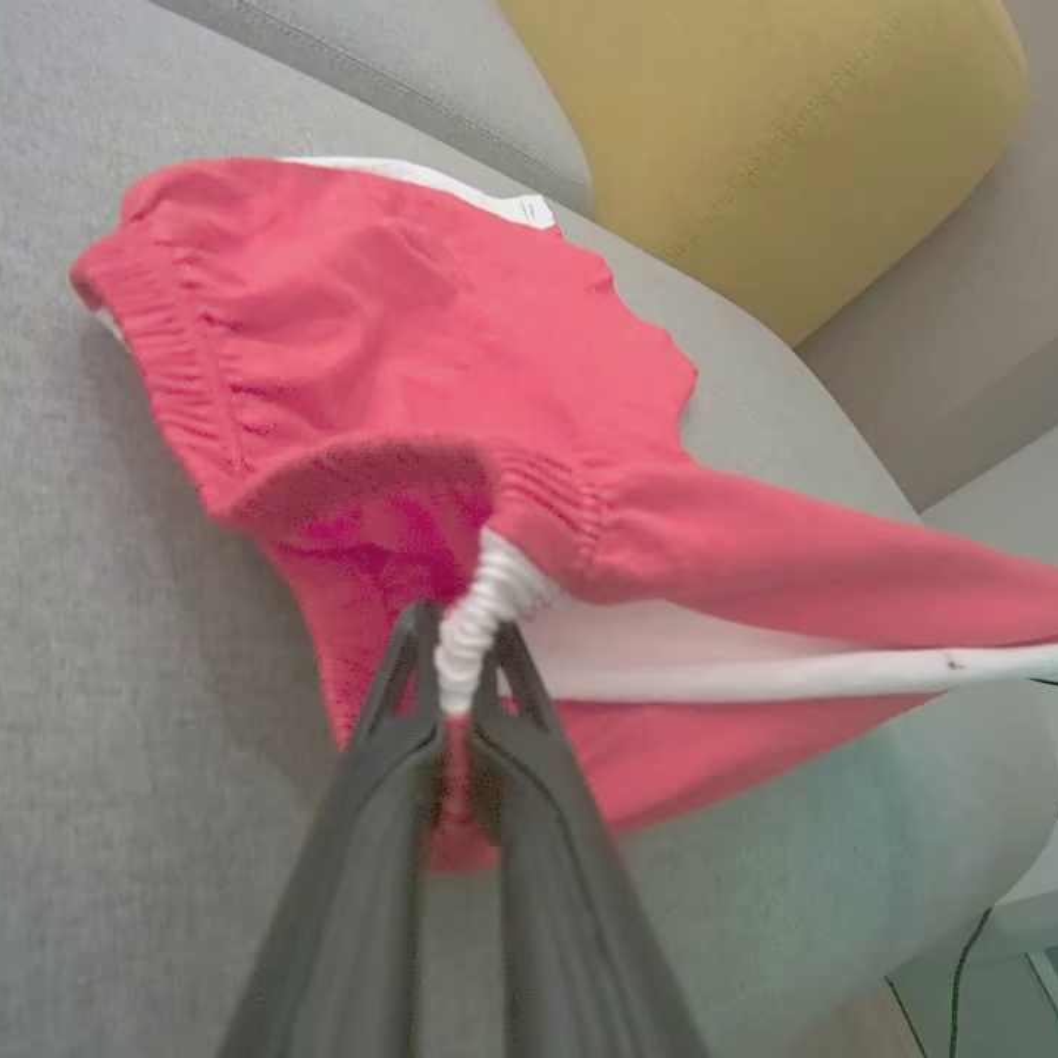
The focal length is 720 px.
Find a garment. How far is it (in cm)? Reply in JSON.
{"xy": [418, 394], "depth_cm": 22.3}
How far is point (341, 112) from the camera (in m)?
0.357
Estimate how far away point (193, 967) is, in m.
0.136
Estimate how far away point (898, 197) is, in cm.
72.8
